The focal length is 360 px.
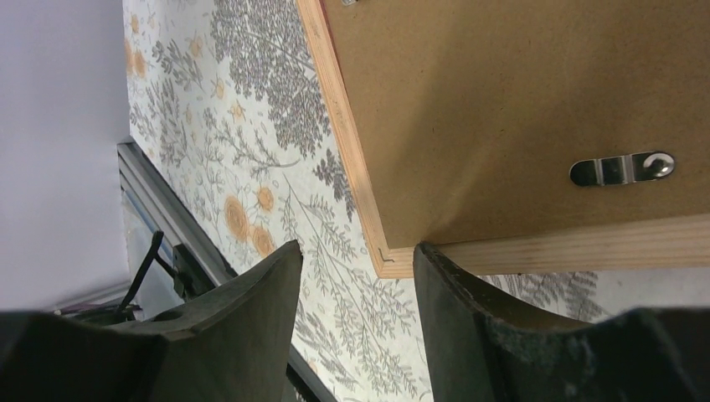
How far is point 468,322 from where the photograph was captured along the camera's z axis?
0.075 meters

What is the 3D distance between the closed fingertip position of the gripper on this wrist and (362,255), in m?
0.060

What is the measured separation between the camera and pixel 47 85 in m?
0.420

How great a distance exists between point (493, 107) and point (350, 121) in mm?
71

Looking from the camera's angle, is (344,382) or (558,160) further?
(344,382)

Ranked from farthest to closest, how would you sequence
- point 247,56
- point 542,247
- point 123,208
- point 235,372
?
point 123,208
point 247,56
point 542,247
point 235,372

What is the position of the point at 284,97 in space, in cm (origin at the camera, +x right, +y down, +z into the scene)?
(-4.6, -6.7, 22.5)

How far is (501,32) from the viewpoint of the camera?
0.406 ft

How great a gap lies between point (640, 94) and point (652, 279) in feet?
0.192

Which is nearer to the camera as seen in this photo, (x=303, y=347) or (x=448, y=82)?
(x=448, y=82)

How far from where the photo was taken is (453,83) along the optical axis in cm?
14.0

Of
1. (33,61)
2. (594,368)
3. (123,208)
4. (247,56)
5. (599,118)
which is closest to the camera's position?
(594,368)

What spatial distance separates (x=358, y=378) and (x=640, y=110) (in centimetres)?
21.2

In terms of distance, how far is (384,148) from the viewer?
169mm

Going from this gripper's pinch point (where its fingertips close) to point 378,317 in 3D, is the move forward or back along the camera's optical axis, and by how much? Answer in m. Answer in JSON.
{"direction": "forward", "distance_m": 0.062}

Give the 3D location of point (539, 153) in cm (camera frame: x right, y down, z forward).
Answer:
(6.4, -1.8, 12.6)

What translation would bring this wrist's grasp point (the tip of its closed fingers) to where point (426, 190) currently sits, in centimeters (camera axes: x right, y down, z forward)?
(3.1, -2.5, 1.1)

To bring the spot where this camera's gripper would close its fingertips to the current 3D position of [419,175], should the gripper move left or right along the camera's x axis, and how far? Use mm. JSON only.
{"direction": "right", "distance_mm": 28}

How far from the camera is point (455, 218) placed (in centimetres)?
15.4

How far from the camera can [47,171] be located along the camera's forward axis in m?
0.471

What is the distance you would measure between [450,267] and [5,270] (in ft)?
2.161

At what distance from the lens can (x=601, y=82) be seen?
0.109 metres

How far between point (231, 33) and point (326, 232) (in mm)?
153

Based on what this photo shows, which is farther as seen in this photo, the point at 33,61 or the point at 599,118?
the point at 33,61

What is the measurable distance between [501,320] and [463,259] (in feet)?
0.295

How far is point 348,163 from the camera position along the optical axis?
0.615 feet

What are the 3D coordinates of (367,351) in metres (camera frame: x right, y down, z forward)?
(0.006, 0.091, 0.225)
